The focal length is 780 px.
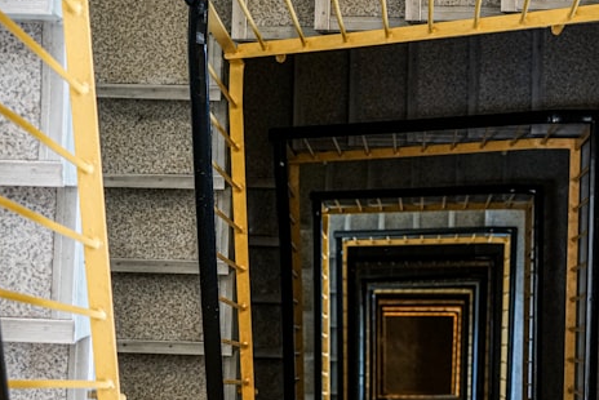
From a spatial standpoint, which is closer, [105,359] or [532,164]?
[105,359]

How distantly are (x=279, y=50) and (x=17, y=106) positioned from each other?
2.86ft

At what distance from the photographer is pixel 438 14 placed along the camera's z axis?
2.62m

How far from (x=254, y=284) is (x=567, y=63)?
1.74 meters

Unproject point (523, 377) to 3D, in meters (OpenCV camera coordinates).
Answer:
(1.15, 0.91, 3.84)

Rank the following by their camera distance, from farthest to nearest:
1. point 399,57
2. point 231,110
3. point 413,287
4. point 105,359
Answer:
point 413,287
point 399,57
point 231,110
point 105,359

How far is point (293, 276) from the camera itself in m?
3.42

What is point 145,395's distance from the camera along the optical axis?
3018mm

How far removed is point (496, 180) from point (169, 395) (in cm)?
184

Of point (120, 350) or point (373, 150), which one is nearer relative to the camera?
point (120, 350)

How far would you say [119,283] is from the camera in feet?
9.91

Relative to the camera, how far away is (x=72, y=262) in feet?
6.95

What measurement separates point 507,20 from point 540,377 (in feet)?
6.41

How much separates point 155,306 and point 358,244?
1572 mm

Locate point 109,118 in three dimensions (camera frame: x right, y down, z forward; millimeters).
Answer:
(-681, -290, 3007)

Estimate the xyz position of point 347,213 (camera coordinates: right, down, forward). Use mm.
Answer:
(261, 74, 4130)

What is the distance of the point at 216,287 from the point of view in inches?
89.9

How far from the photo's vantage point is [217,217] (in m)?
2.87

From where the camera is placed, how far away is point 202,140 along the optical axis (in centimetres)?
223

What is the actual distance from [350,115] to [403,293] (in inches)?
64.9

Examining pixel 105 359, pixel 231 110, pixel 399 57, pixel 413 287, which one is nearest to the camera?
pixel 105 359

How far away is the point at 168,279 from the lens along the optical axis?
9.86 ft
